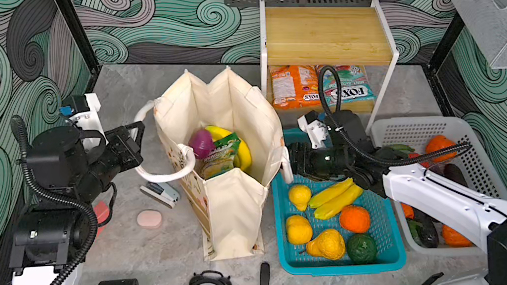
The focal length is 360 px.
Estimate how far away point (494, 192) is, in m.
0.845
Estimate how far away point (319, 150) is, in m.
0.748
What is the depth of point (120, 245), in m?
0.854
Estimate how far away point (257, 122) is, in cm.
81.1
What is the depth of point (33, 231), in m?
0.432
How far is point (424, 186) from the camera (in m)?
0.543
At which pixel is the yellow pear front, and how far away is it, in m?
(329, 243), 0.793 m
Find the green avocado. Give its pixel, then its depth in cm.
(361, 246), 79.7 cm
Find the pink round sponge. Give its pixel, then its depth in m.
(147, 219), 0.878 m
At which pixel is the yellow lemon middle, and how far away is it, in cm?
(300, 195), 88.4 cm
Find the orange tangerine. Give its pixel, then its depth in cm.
(355, 219), 83.3 cm
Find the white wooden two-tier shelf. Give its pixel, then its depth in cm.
(291, 36), 82.2 cm
